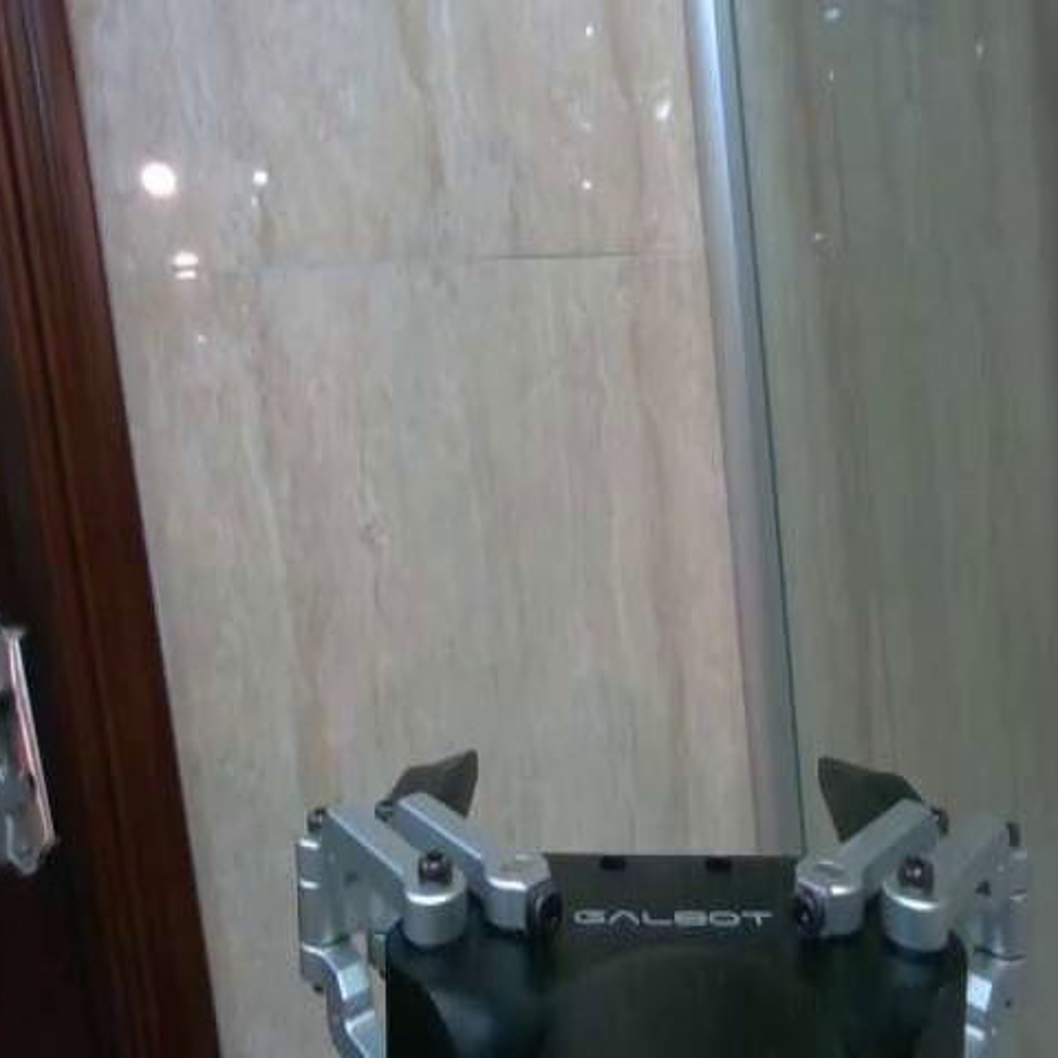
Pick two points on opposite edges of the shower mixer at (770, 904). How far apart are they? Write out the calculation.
True size ≈ 15.3 cm
Endpoints: (298, 904), (1028, 904)
Apparent size = 1028 - 298 = 730 px
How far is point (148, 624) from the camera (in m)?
0.497
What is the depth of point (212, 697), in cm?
53.3
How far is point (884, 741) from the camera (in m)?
0.634
